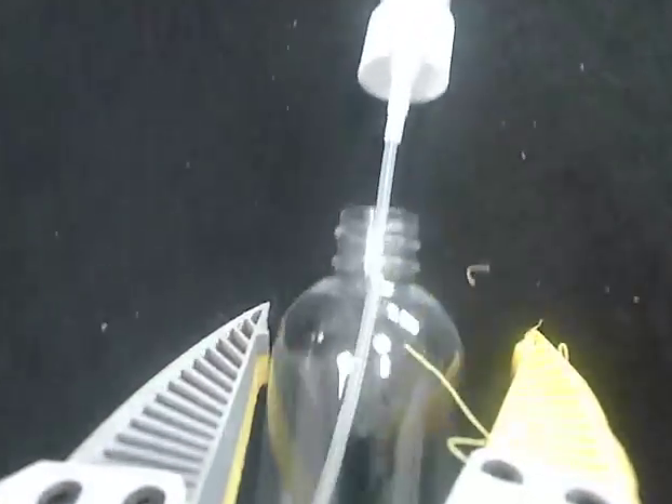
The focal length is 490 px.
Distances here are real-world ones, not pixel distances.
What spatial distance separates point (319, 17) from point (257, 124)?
0.036 metres

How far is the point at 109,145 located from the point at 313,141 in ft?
0.197

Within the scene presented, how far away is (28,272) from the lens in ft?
0.464

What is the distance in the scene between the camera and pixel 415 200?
13.4 centimetres

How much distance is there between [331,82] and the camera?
0.139 metres

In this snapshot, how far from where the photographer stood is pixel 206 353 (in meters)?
0.108

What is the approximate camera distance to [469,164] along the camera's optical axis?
0.134 meters

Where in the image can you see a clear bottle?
(364, 358)

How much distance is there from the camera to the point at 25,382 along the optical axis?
0.138 metres

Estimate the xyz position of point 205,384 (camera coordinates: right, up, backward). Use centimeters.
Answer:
(-2.6, -2.7, -10.0)

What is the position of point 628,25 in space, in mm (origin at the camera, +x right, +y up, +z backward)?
(80, 62, -135)

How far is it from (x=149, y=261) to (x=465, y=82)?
101 mm

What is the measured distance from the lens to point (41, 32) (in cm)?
15.0

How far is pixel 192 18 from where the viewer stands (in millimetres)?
144

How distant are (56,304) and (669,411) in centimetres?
16.4
